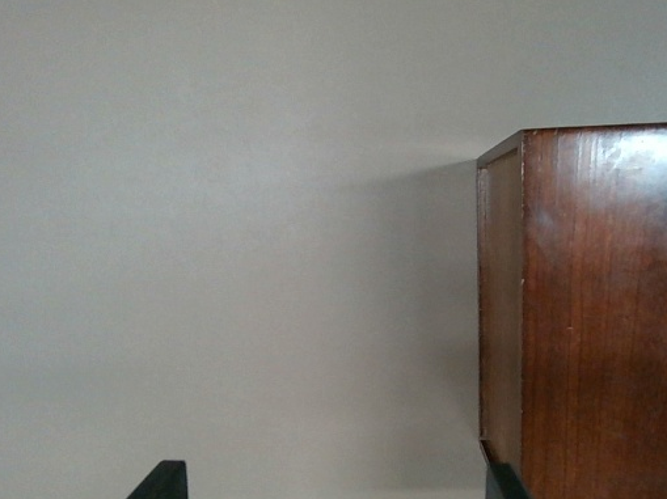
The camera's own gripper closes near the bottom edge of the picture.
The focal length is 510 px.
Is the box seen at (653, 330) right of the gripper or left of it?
right
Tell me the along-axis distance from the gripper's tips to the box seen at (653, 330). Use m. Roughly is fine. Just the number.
0.23
